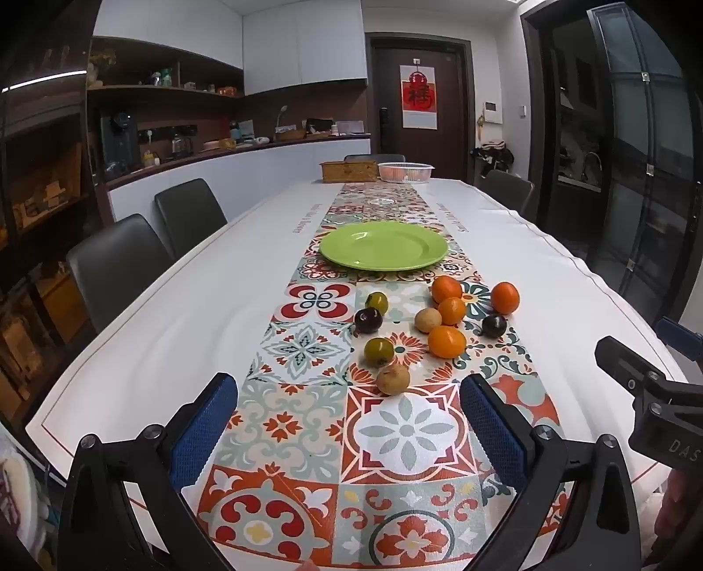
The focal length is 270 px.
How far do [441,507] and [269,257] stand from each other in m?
0.46

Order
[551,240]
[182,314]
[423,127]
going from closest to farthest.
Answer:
[182,314]
[551,240]
[423,127]

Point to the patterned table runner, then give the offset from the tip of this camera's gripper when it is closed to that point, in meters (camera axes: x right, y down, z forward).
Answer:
[308, 422], offset (-0.032, 0.064, 0.068)

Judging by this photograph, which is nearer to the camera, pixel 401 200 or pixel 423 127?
pixel 401 200

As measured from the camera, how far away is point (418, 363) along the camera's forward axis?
0.808 ft

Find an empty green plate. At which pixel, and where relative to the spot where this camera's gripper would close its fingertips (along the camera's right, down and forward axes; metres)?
[383, 245], offset (0.064, -0.130, 0.348)

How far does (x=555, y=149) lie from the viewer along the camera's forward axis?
134.4cm

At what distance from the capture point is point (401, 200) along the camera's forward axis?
2.648ft

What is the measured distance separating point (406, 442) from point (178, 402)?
20.9cm

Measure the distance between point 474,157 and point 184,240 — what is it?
2.38 meters

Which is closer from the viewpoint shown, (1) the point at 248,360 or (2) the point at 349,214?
(1) the point at 248,360

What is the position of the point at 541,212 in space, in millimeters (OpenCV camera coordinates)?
(1528, -682, 1661)

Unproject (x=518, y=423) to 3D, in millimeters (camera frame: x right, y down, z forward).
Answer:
(54, 40, 67)

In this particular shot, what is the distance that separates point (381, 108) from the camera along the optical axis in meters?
2.06

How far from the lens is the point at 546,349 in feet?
0.78

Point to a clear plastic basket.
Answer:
(405, 171)

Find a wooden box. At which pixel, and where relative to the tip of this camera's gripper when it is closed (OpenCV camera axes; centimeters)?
(349,170), offset (0.7, -61.5, 100.2)

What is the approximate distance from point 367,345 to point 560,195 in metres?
2.32

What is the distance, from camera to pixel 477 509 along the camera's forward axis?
123 mm

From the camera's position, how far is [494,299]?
293 millimetres

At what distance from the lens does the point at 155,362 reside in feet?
0.83
